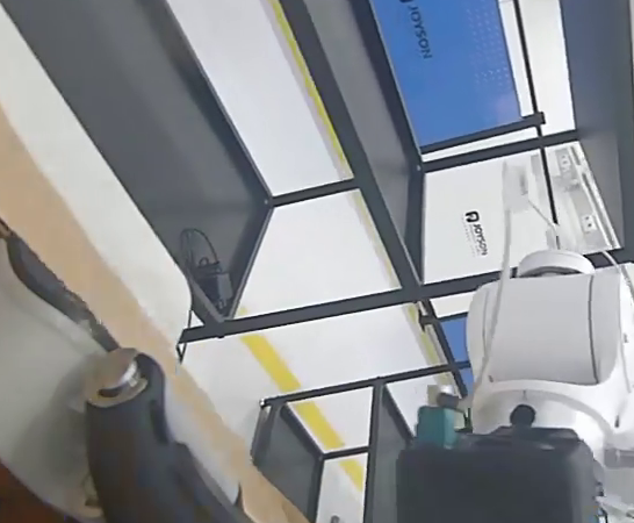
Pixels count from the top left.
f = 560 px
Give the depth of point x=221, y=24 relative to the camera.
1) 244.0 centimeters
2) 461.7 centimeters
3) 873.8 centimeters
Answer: 1
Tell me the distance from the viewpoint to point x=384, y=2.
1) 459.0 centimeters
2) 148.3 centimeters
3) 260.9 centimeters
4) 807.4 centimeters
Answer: 3
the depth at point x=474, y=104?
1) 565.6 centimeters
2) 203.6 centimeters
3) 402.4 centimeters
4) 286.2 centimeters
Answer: 4
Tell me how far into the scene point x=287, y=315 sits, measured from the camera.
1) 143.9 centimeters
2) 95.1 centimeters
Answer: 2
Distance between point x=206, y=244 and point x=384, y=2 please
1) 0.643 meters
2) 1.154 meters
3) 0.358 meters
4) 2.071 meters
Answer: 4
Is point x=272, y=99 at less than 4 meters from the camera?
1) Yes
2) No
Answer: 1
